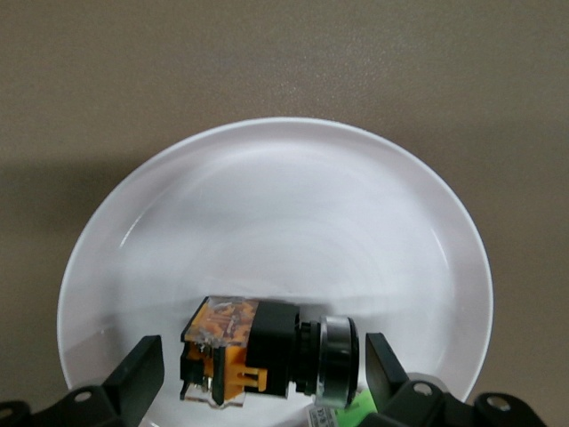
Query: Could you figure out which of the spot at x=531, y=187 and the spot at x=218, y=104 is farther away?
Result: spot at x=531, y=187
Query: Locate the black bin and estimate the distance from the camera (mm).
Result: Not in frame
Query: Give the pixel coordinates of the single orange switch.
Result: x=266, y=352
